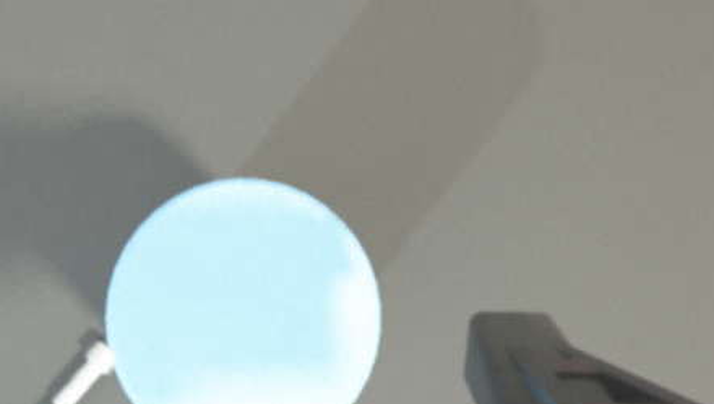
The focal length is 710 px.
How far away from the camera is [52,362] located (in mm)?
185

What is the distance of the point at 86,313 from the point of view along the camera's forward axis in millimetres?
189

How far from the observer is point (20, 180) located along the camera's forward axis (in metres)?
0.191

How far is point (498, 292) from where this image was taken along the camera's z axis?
0.703ft

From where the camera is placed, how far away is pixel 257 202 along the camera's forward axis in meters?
0.129

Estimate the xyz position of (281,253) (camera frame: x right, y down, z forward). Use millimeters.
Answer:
(-14, 9, 128)

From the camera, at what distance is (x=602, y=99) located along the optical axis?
0.233 meters

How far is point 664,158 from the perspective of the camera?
0.233 meters

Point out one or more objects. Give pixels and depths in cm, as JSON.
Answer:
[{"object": "cylinder", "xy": [242, 318], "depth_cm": 12.5}]

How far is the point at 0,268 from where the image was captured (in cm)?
18.6
